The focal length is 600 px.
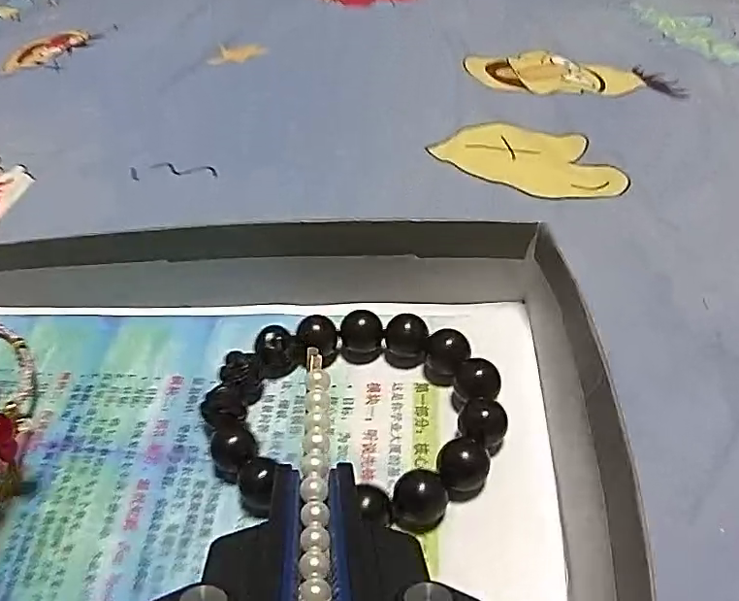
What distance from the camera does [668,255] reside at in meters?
0.230

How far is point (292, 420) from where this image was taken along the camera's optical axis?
7.01 inches

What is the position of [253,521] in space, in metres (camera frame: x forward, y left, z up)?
(0.156, 0.032, -0.061)

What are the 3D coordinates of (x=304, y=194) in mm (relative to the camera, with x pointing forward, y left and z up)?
(275, 30, 49)

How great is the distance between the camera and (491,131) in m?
0.315

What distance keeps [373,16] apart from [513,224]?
1.269 feet

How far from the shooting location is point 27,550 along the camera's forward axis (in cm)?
14.5

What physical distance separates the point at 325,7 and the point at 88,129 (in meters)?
0.283

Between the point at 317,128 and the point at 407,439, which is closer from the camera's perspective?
the point at 407,439

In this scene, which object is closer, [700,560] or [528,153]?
[700,560]

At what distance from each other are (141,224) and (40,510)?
14.9 cm

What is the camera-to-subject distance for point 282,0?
0.562 metres

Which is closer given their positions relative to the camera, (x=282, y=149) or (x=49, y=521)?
(x=49, y=521)

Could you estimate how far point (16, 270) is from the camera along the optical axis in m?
0.213

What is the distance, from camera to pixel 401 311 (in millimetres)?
207

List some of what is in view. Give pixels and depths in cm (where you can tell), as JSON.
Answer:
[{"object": "black bead bracelet", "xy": [471, 423]}, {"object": "grey tray", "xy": [593, 384], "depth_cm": 14.7}, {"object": "thin pink cord bracelet", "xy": [16, 350]}, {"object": "pearl strand", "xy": [313, 472]}, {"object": "printed paper", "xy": [142, 472], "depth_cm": 16.7}]

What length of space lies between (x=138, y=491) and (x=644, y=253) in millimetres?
211

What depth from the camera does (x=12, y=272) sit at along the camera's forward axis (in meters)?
0.213
